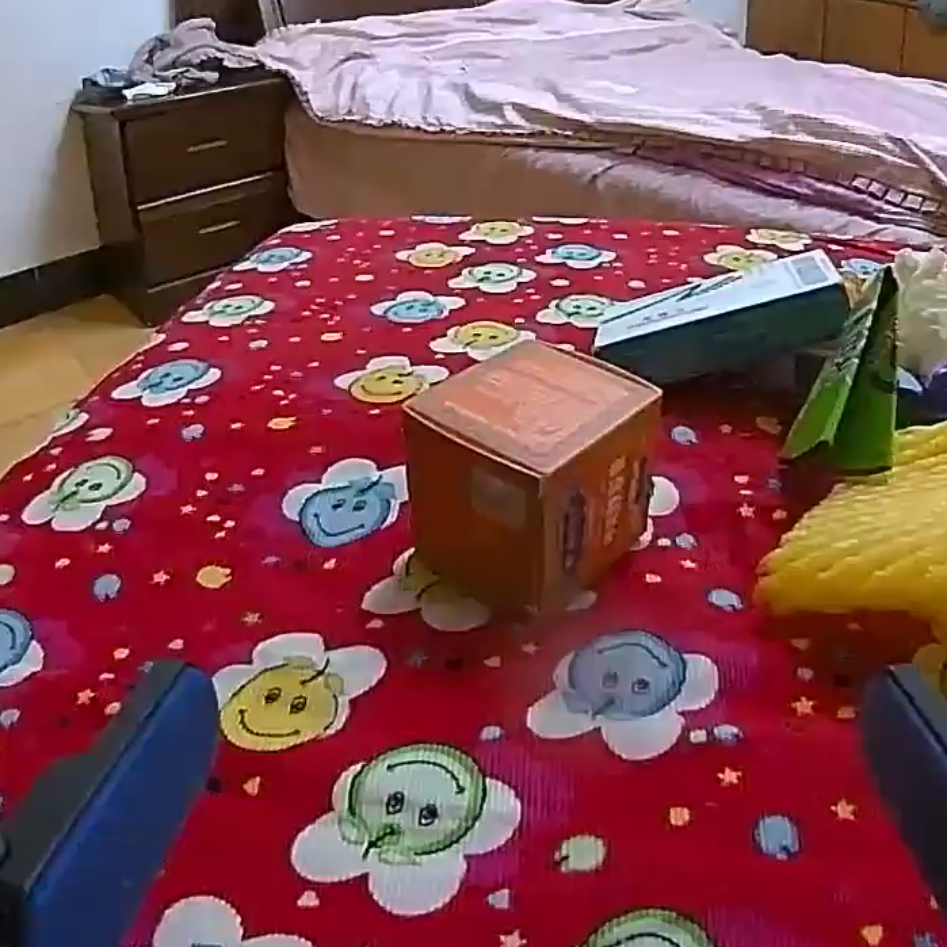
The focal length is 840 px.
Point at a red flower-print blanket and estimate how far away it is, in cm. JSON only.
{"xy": [550, 942], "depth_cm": 12.1}
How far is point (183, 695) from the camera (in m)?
0.100
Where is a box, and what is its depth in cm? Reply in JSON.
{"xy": [527, 453], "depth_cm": 17.6}
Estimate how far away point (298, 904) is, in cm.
12.5
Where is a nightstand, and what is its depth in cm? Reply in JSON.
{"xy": [188, 172], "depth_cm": 163.6}
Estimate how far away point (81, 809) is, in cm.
7.2
